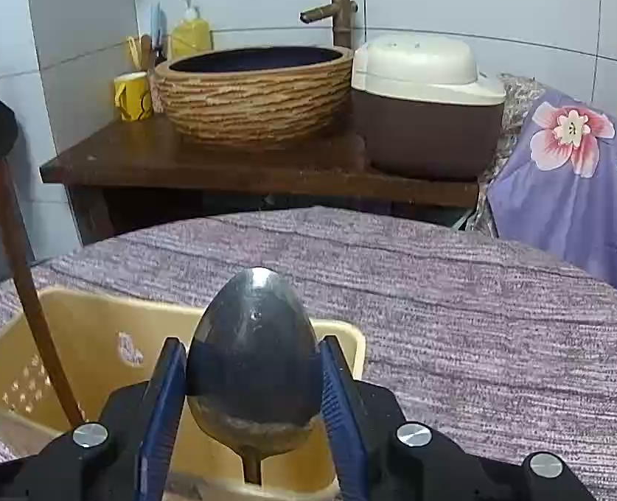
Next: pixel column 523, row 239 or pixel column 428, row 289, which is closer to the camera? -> Pixel column 428, row 289 is in front.
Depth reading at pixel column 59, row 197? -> Close to 87.5 centimetres.
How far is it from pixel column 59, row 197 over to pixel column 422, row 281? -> That's roughly 79.7 centimetres.
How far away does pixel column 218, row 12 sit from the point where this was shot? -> That's 99.4 centimetres.
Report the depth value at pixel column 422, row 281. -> About 43.8 centimetres from the camera.
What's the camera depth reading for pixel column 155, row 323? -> I'd estimate 17.8 centimetres.
